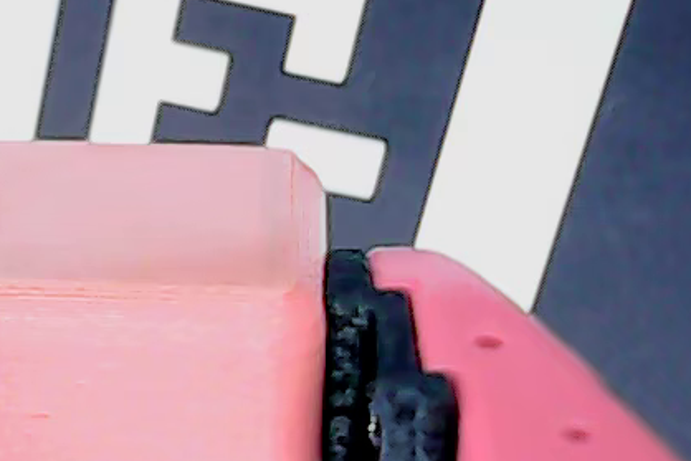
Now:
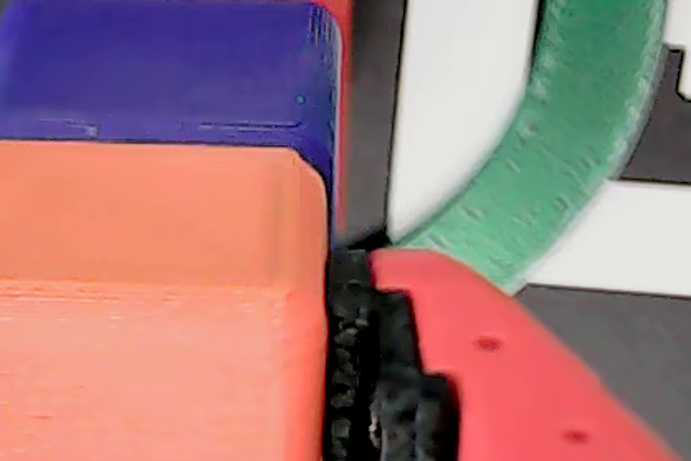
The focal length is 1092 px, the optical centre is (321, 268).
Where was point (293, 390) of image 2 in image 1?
moved
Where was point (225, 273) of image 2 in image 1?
moved
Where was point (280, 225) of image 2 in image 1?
moved
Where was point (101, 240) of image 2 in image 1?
moved
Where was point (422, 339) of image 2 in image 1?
moved
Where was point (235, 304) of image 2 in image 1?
moved
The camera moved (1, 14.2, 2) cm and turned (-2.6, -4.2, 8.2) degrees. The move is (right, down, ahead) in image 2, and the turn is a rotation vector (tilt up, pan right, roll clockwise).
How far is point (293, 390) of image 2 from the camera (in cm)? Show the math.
Same point in image 1: it moved, so can't triangulate
Depth ≈ 11.1 cm
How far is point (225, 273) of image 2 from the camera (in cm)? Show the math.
Same point in image 1: it moved, so can't triangulate
Depth ≈ 11.1 cm
